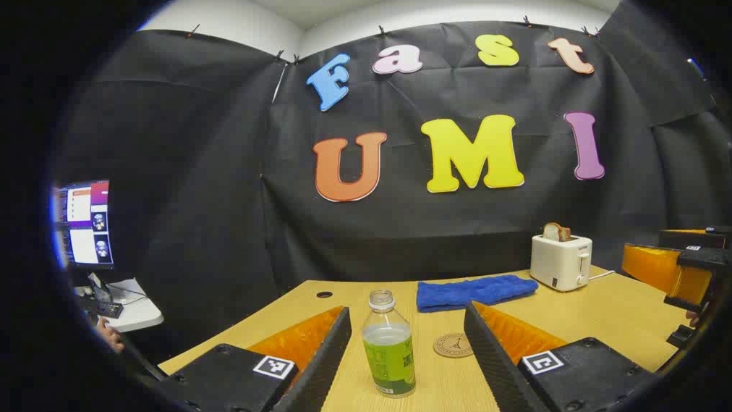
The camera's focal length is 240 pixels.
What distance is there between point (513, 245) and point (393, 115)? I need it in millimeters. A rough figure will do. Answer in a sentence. That's roughly 670 millimetres.
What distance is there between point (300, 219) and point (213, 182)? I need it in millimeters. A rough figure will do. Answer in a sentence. That's roughly 379 millimetres.
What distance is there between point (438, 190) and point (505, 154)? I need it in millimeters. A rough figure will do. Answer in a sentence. That's roughly 267 millimetres.
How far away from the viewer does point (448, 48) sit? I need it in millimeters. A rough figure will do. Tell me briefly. 706 millimetres.
